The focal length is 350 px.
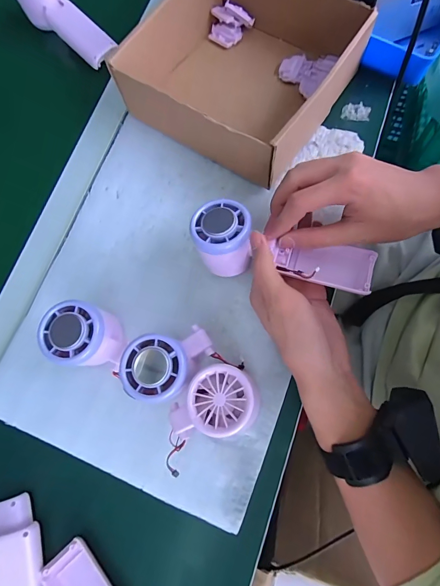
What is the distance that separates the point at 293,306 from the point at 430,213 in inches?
5.38

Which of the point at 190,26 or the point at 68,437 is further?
the point at 190,26

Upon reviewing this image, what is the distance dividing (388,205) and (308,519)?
0.37 metres

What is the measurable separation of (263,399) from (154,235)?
20.0 centimetres

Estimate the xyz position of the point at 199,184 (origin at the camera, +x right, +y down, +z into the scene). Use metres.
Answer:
(-0.023, -0.122, 0.383)

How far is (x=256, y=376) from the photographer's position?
32.3 cm

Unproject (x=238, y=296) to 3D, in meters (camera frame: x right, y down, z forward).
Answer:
(0.019, 0.004, 0.345)

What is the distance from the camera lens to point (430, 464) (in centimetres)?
26.5

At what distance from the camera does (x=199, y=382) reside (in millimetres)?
278

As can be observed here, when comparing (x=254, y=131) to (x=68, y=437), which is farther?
(x=254, y=131)

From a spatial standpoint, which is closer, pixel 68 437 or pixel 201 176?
pixel 68 437

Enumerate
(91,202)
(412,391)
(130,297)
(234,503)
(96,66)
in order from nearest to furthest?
(412,391) < (234,503) < (130,297) < (91,202) < (96,66)

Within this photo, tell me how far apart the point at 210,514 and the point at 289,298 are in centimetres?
19.9

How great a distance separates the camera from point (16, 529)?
310mm

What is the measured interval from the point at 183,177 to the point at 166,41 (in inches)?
6.48

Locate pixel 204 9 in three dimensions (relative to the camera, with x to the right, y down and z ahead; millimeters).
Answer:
(-19, -346, 410)

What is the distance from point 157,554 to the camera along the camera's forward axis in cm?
35.0

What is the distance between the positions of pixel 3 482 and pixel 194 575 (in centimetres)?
21.5

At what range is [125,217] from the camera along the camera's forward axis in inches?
14.95

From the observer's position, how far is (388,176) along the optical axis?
0.27 meters

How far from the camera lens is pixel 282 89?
1.310 ft

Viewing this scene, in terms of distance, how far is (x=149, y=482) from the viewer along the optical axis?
0.32 meters

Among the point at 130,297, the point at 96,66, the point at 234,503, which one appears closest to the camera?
the point at 234,503
